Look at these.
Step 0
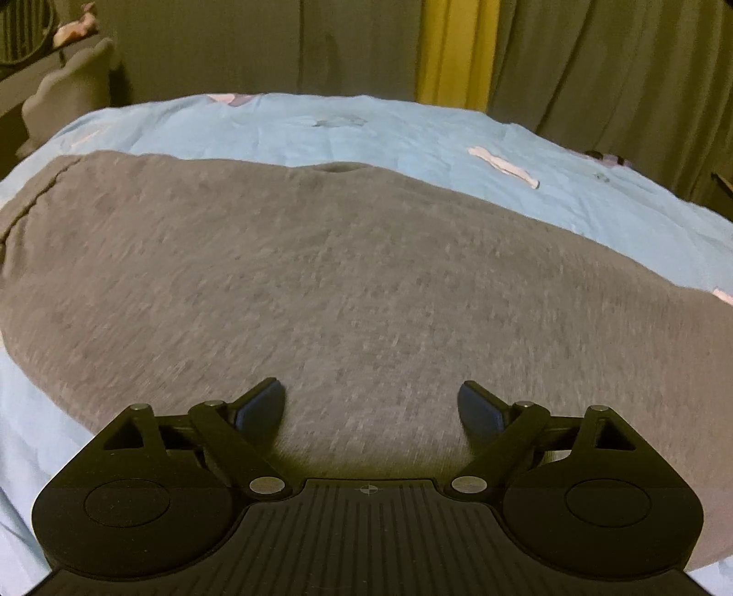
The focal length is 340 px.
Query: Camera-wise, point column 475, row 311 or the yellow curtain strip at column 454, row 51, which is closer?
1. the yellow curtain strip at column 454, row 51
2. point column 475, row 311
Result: 2.
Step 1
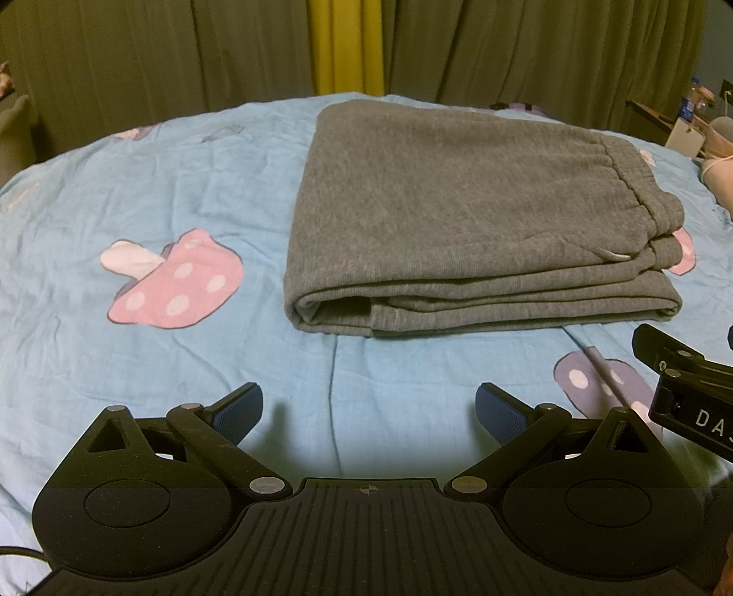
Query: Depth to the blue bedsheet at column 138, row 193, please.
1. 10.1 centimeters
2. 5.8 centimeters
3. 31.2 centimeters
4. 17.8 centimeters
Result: 3.
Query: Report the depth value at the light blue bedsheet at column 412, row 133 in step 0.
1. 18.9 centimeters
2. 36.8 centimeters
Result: 2.
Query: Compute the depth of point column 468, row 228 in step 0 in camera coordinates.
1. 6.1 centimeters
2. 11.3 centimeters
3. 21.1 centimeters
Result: 3.
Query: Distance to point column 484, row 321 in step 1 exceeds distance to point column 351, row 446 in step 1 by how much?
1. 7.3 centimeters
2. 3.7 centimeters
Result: 2.
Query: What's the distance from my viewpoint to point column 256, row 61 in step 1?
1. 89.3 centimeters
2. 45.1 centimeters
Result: 1.
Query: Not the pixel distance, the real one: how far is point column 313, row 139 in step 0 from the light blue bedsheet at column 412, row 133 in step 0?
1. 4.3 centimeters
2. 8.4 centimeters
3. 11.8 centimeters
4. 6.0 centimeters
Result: 3.
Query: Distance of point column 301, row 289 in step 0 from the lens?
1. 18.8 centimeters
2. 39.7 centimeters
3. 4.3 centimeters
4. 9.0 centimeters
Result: 1.
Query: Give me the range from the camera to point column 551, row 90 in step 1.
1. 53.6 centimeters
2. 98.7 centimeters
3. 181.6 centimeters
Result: 2.
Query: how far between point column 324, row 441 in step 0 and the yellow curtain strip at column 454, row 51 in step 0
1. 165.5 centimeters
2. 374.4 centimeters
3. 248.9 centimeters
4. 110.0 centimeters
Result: 4.
